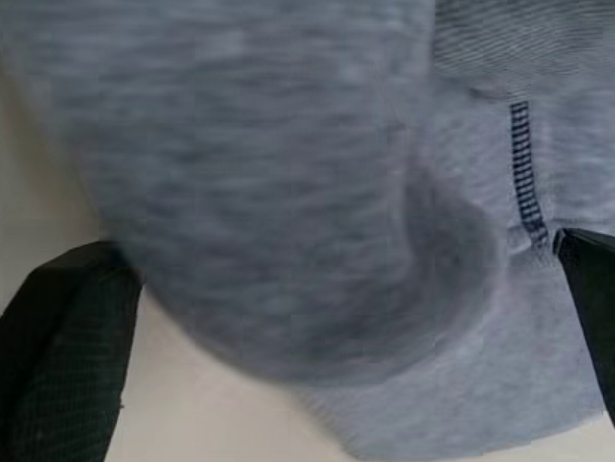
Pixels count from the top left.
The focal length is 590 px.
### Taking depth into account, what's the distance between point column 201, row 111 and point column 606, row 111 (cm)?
9.0 centimeters or so.

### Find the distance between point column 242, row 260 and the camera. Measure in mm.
Point column 242, row 260 sits about 69 millimeters away.

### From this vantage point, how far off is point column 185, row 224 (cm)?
About 6.7 centimeters.

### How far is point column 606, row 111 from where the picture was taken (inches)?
I'd say 4.6 inches.

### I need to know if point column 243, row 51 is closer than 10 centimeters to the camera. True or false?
true

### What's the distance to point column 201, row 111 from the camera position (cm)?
Point column 201, row 111 sits about 6.2 centimeters away.

